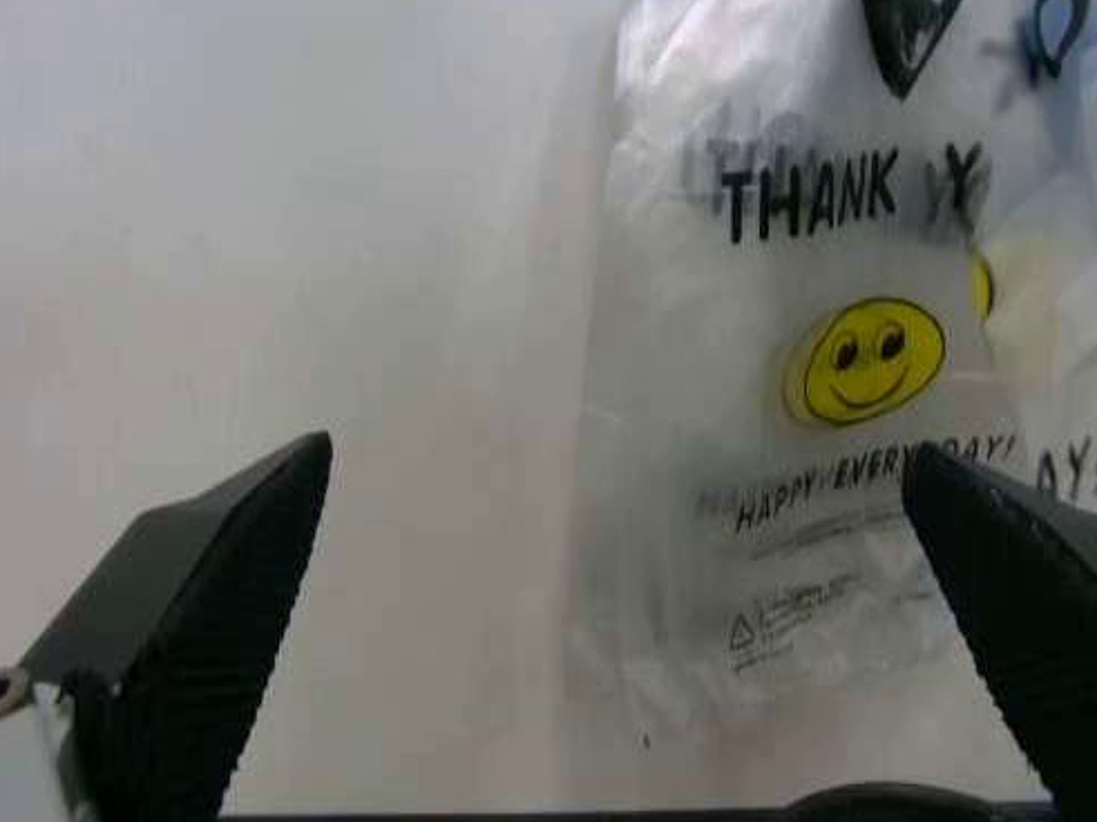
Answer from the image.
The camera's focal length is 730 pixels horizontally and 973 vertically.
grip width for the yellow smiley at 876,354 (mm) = 66
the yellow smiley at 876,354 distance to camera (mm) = 469
